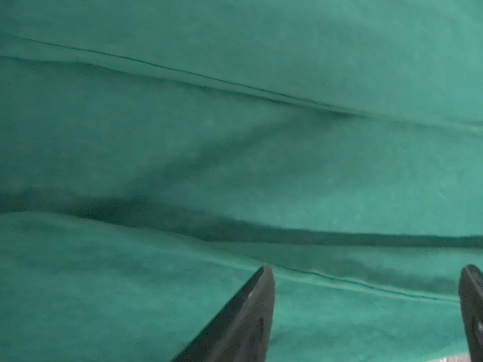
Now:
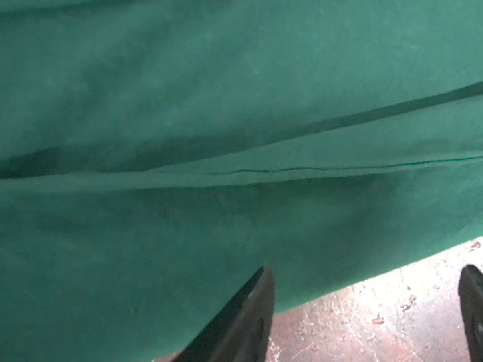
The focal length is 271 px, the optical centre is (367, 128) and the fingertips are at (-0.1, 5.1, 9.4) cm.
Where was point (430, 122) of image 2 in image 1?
[444, 262]
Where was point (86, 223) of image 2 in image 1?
[154, 270]
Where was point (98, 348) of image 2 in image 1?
out of view
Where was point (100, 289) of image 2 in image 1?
[145, 334]
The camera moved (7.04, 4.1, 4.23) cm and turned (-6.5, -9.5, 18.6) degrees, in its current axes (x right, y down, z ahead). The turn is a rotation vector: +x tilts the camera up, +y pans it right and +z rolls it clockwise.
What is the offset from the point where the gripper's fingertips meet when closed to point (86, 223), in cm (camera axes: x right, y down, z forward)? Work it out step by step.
Same point in image 1: (154, 270)
Lens distortion: small
Without the rotation = (154, 270) rotated by (6.5, 9.5, -18.6) degrees = (269, 267)
Shift in x = 269 - 86 = 183 px
Pixels from centre = 269 - 367 = -98 px
Depth = (focal length · move right - pixels from centre · move ahead) / shift = (271 · 7.04 - (-98) · 4.23) / 183 = (1907.84 - (-414.54)) / 183 = 2322.38 / 183 = 12.7 cm
Right of the camera ≈ -13.2 cm
Down from the camera ≈ 4.2 cm
Offset = (right, down, depth) - fingertips = (-13.2, 4.2, 12.7) - (-0.1, 5.1, 9.4) = (-13.1, -0.9, 3.3) cm
Between the fingers? no
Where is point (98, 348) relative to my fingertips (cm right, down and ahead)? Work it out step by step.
Same point in image 1: out of view, so can't triangulate
Estimated depth ≈ 12.8 cm
Right of the camera ≈ -12.8 cm
Down from the camera ≈ 9.8 cm
Offset = (right, down, depth) - fingertips = (-12.8, 9.8, 12.8) - (-0.1, 5.1, 9.4) = (-12.7, 4.7, 3.4) cm
Between the fingers? no
